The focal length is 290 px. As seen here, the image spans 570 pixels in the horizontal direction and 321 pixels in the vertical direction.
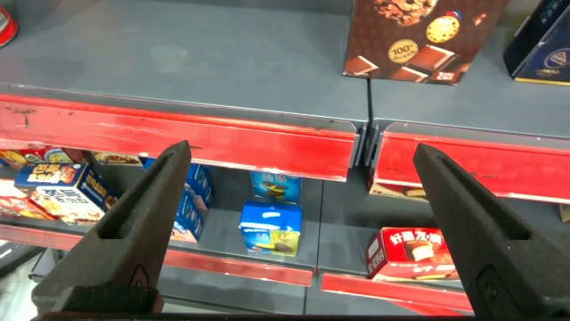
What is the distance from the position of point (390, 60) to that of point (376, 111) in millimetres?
41

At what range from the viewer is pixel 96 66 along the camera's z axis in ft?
0.814

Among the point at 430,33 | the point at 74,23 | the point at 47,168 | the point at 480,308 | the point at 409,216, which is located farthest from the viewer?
the point at 409,216

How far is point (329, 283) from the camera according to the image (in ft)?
1.829

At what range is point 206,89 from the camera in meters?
0.232

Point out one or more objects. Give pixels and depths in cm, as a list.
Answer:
- brown box (414, 36): 20.0 cm

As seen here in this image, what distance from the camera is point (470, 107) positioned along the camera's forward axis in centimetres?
21.6

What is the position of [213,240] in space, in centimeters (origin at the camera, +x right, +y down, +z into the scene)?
(-13.8, 15.9, 57.4)

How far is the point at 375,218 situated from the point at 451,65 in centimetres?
43.8

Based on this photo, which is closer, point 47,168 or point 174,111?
point 174,111

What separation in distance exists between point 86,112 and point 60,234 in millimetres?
501

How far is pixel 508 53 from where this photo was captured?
238 mm

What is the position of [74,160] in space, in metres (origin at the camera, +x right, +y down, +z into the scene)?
(-0.446, 0.003, 0.618)

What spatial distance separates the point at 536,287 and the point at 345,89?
18.5 centimetres

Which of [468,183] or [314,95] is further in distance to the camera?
[314,95]

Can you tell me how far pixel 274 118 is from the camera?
21.7 centimetres

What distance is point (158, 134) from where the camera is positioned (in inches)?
9.05

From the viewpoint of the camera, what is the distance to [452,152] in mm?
205
